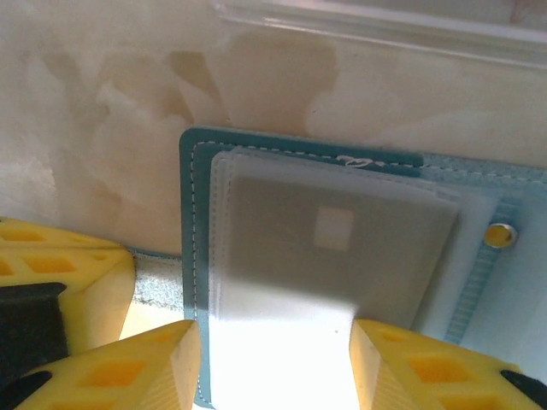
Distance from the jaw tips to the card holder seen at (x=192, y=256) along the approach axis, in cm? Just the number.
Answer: 1.4
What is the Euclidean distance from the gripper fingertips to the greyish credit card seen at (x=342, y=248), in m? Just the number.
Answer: 0.031
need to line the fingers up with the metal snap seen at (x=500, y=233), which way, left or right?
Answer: right
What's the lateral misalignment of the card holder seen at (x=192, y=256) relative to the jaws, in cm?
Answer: 2.4 to the left
